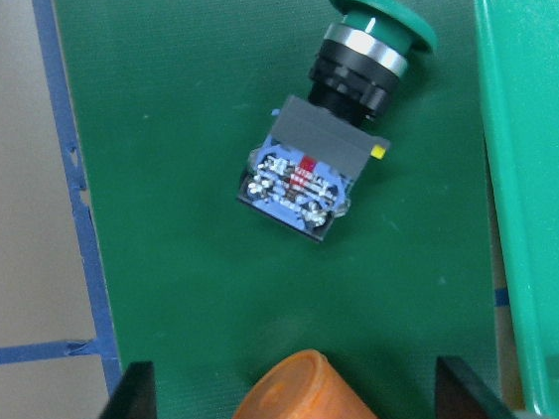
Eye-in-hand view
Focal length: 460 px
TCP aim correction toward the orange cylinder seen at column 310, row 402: 0.2 in to the right; 0.3 in down
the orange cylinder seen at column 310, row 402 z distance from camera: 6.0 in
